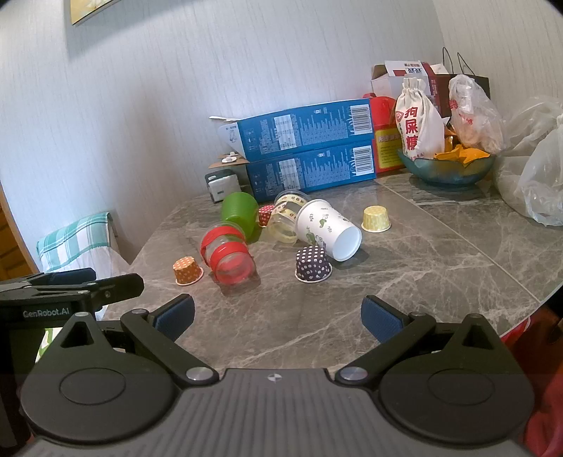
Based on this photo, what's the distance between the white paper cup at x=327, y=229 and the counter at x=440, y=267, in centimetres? About 15.7cm
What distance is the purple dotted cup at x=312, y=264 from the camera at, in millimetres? About 322mm
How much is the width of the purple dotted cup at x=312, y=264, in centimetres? About 4.3cm
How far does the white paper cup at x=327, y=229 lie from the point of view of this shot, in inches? About 13.3in
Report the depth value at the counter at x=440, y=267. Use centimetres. About 28.4cm
